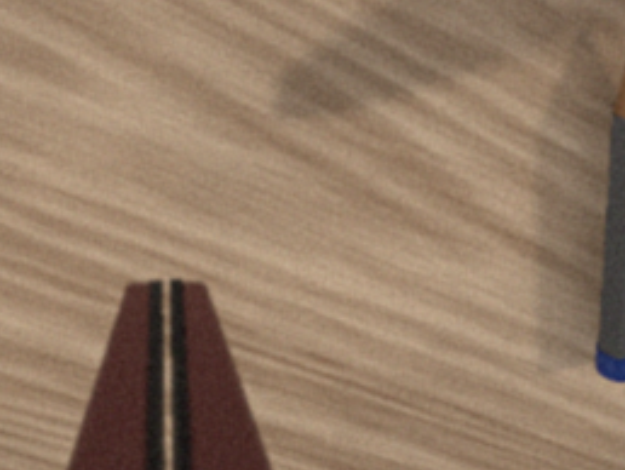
Work out how far the surface at 161,267 is from the camera's viewpoint. Use inches. Roughly is fine. Answer in JSON.
Answer: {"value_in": 5}
Could you check if the surface at 83,124 is closer to the camera than 1.8 inches? Answer in JSON.
Answer: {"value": false}
Can you see whether the surface at 352,141 or the surface at 623,304 is farther from the camera? Answer in JSON.
Answer: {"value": "surface at 623,304"}
